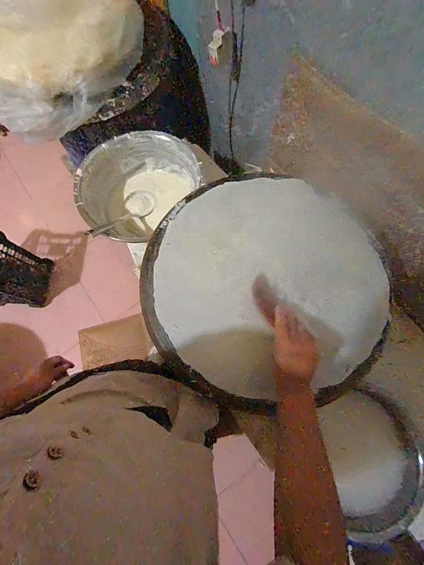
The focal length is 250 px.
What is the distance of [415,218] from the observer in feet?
2.01

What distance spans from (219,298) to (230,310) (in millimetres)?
37

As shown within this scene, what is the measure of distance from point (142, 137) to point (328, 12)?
61.9 cm

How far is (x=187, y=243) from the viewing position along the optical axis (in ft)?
1.90

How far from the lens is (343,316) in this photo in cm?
52.1

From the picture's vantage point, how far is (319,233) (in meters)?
0.57

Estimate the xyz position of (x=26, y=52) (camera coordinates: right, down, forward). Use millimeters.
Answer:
(-555, -686, 751)

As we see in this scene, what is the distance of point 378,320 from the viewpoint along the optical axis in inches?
20.58

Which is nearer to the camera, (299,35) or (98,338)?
(299,35)

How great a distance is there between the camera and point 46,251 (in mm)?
1515

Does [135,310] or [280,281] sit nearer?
[280,281]

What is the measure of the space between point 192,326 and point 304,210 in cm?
36.7

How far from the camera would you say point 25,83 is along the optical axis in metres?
0.78

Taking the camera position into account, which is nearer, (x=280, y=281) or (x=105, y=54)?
(x=280, y=281)

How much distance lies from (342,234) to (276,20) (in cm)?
62.8

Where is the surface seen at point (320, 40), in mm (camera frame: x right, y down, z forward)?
(298, -664, 690)

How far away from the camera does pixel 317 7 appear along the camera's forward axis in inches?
25.59

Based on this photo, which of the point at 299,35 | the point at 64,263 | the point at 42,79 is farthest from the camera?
the point at 64,263

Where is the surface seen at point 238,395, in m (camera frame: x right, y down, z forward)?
(0.051, 0.217, 0.480)

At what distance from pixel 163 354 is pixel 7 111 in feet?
2.99

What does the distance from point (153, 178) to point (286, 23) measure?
1.951ft

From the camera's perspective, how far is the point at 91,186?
0.88 metres

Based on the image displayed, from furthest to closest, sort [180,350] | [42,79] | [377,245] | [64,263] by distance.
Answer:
[64,263] → [42,79] → [377,245] → [180,350]
